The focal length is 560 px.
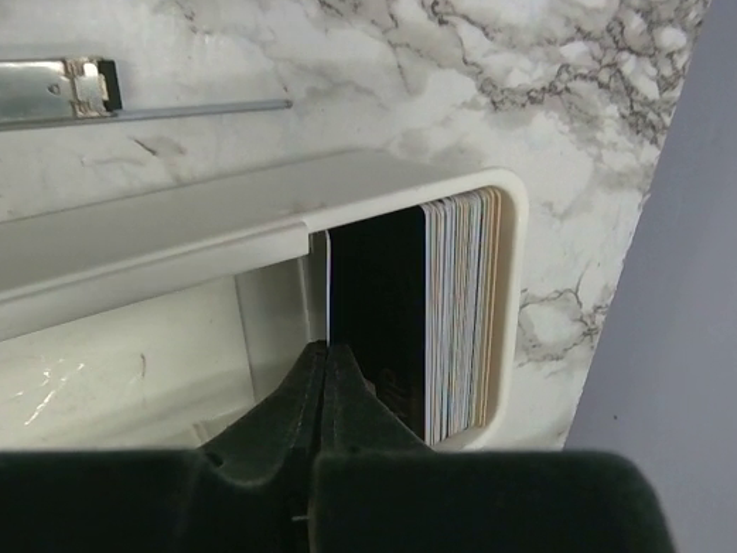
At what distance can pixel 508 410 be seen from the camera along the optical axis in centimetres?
30.3

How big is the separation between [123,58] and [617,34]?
19.9 cm

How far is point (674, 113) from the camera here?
0.28 m

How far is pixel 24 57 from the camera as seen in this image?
131 millimetres

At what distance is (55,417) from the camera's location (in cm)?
16.4

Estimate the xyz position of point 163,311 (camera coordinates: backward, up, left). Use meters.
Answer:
(-0.171, -0.011, 0.064)

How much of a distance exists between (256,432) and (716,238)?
0.949 ft

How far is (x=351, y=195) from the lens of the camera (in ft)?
0.49

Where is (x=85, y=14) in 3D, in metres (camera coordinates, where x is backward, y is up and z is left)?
(-0.135, 0.065, 0.070)

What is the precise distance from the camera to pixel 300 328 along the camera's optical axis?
0.20 m

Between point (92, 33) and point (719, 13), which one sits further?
point (719, 13)

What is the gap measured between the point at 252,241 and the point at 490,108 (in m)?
0.13

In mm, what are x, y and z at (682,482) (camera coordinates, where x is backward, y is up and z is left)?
(-321, -120, -182)

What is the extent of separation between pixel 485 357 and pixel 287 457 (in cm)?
11.6

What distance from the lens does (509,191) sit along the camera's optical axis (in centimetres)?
17.1

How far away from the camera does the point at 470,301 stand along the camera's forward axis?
16.8 cm

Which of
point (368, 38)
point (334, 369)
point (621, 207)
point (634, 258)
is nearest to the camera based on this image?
point (334, 369)

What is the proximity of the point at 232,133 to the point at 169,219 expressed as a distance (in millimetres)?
42

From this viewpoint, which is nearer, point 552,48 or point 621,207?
point 552,48

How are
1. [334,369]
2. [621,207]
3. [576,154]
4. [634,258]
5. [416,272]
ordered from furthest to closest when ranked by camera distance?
1. [634,258]
2. [621,207]
3. [576,154]
4. [416,272]
5. [334,369]

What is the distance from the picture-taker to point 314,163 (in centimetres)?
17.8

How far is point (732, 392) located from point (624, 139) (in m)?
0.15
